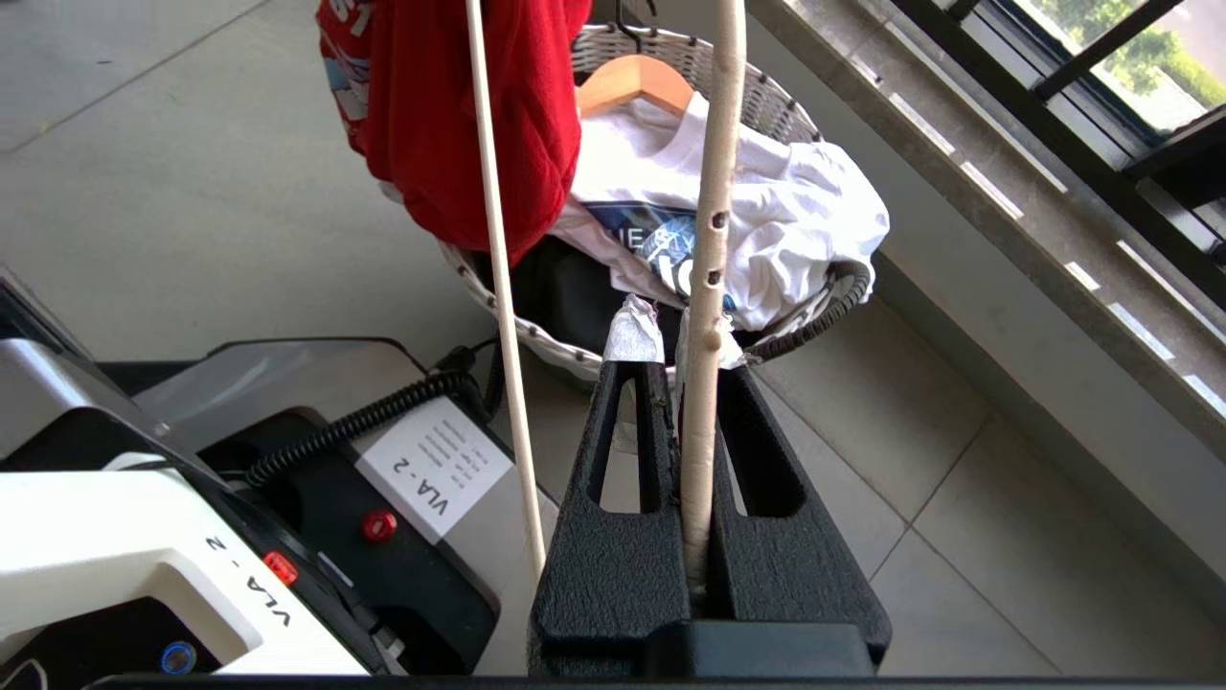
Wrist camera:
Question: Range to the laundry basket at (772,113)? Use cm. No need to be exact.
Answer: 62cm, roughly.

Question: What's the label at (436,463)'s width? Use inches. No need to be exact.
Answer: 4in wide.

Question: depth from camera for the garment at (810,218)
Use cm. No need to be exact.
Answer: Close to 55cm.

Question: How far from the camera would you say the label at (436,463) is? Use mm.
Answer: About 556mm.

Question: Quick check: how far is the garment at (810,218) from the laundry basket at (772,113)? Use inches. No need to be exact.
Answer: Close to 6in.

